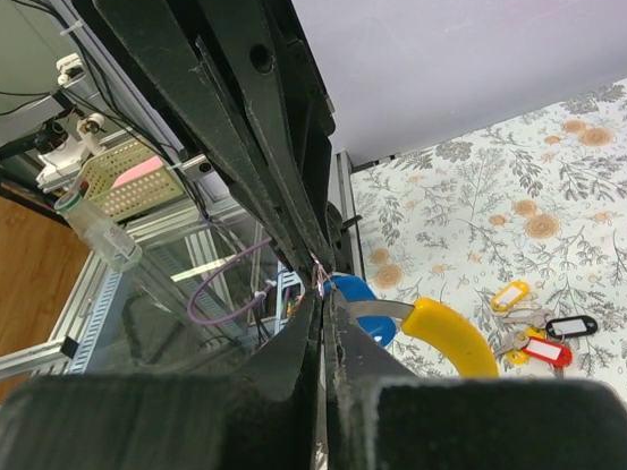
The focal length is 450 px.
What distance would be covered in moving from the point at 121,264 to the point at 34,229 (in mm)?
1656

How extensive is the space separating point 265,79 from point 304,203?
0.150 feet

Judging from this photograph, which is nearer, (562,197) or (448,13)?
(562,197)

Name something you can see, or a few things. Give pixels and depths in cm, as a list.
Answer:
- blue key (357, 297): 17.0 cm

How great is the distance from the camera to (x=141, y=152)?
1.123 metres

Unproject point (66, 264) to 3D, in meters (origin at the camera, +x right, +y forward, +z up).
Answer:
(-1.219, 2.210, -0.146)

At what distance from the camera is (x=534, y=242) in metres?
0.531

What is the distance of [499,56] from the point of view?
2.336 feet

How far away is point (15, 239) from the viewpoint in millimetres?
2049

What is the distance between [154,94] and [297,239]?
8.3 cm

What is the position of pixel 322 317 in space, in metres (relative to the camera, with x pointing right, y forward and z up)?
(0.002, 0.115, -0.022)

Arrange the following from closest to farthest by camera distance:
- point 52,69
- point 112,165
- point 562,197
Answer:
point 562,197, point 112,165, point 52,69

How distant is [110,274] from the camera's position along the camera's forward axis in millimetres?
868

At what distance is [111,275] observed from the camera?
0.863 metres

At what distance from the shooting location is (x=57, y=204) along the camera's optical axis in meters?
0.777

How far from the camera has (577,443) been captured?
30 mm

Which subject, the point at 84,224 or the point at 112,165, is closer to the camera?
the point at 84,224

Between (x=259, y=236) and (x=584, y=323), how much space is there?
51.1 centimetres
